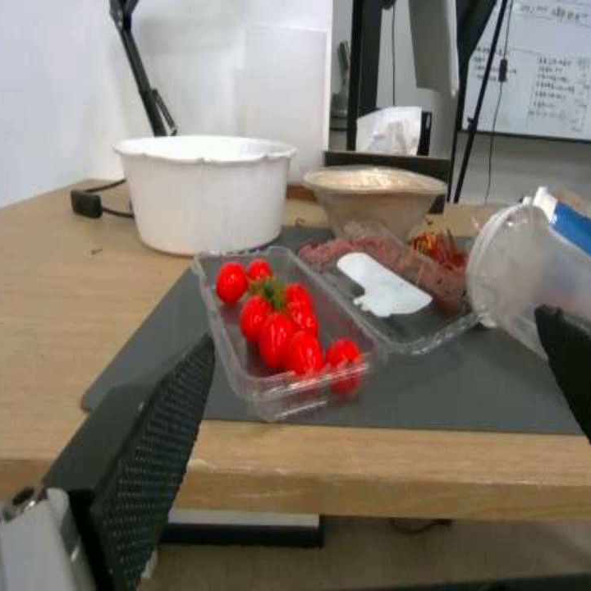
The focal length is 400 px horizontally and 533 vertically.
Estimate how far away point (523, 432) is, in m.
0.243
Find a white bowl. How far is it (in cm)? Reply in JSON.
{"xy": [208, 194], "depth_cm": 43.1}
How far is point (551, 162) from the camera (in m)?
2.874
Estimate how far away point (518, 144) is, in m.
2.828
